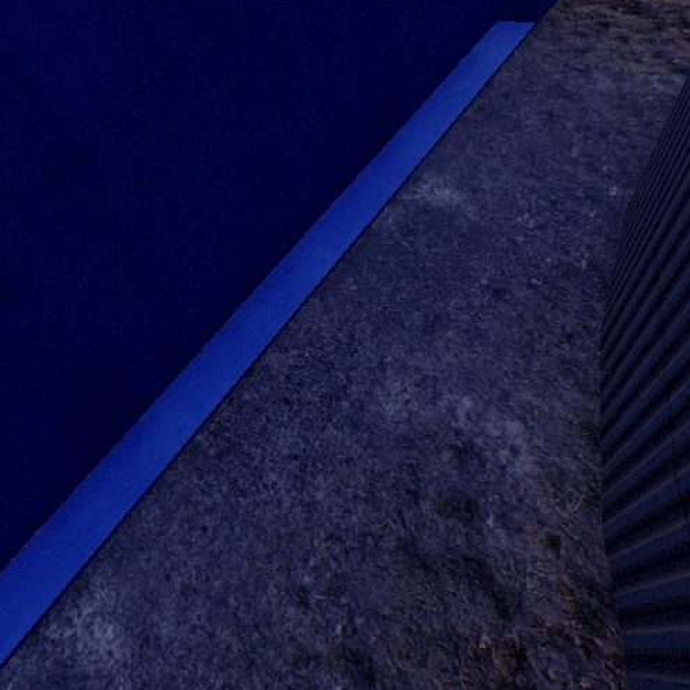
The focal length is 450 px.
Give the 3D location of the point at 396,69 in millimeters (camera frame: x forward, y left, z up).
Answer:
(4826, -525, 2842)

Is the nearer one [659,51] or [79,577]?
[79,577]

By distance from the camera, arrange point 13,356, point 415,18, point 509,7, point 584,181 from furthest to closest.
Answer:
point 509,7 → point 415,18 → point 584,181 → point 13,356

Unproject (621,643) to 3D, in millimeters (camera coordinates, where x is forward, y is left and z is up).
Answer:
(2398, -1507, -1629)

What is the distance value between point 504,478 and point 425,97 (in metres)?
4.65

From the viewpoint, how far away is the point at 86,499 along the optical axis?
3295mm

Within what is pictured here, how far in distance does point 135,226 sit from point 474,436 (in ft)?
8.93

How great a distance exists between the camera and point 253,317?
408cm

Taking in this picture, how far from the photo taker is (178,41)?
9.09 ft

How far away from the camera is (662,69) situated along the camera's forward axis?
532 cm

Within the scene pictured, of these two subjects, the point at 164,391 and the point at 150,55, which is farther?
the point at 164,391

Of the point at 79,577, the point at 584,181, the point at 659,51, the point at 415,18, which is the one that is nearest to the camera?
the point at 79,577

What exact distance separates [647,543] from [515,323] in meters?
1.89

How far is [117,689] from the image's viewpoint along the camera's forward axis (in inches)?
102

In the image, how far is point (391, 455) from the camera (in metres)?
3.20

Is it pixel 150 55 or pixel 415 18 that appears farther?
pixel 415 18

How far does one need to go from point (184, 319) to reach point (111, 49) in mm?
1804

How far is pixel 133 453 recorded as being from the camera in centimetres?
346

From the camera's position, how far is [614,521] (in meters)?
2.55

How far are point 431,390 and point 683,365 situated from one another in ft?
5.43

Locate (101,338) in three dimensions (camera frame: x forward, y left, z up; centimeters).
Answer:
(306, 168, 4)

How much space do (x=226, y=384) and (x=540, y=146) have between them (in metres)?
4.06

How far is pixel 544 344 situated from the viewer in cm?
353
